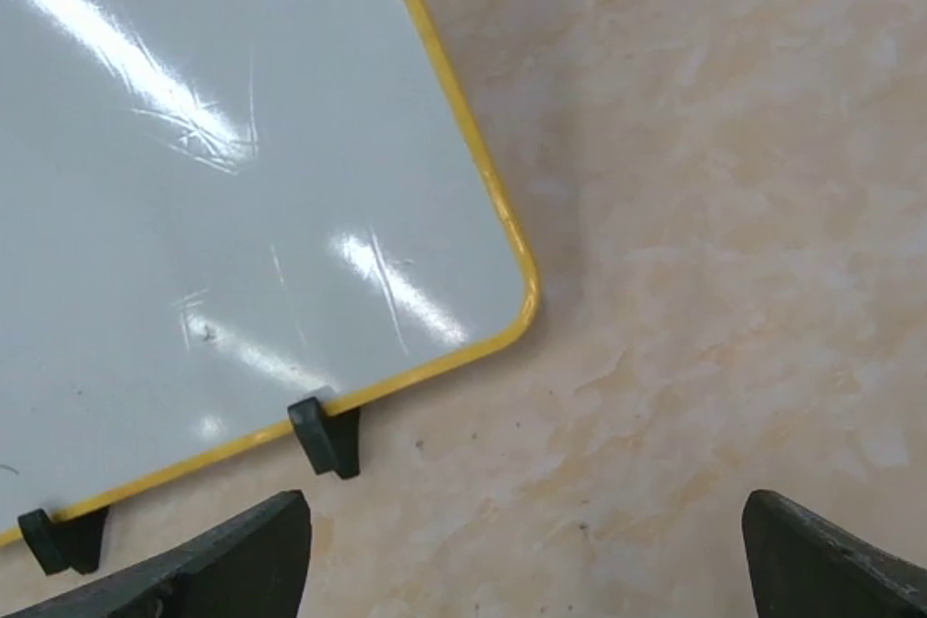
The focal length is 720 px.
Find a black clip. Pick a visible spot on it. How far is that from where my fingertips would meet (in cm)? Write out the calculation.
Where the fingertips would meet: at (527, 505), depth ≈ 14.9 cm
Black clip: at (326, 435), depth ≈ 29.1 cm
Forward = object depth − fingertip depth = 29.1 − 14.9 = 14.2 cm
Right of the fingertips ≈ -8.5 cm
Down from the fingertips ≈ -0.9 cm
Distance = √(forward² + right² + down²) = √(14.2² + (-8.5)² + (-0.9)²) = 16.6 cm
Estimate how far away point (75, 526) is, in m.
0.341
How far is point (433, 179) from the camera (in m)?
0.260
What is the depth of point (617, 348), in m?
0.288
